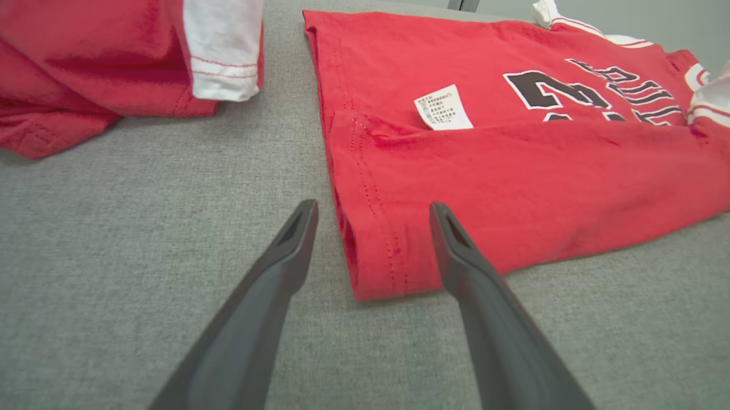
[request] Which is nearer to us in this shot, pixel (230, 278) or pixel (255, 21)?
(A) pixel (230, 278)
(B) pixel (255, 21)
[reply] A
[request] Pixel (306, 382) is how far from the camera?
(A) 9.8cm
(B) 4.5cm
[reply] A
[request] i need the depth for pixel (576, 169)
(A) 7.3cm
(B) 15.9cm
(C) 34.9cm
[reply] B
[request] Estimate depth: pixel (390, 242).
(A) 31.1cm
(B) 6.9cm
(C) 18.8cm
(D) 11.4cm
[reply] D
[request] Say the depth of pixel (275, 284).
(A) 7.2cm
(B) 11.1cm
[reply] A
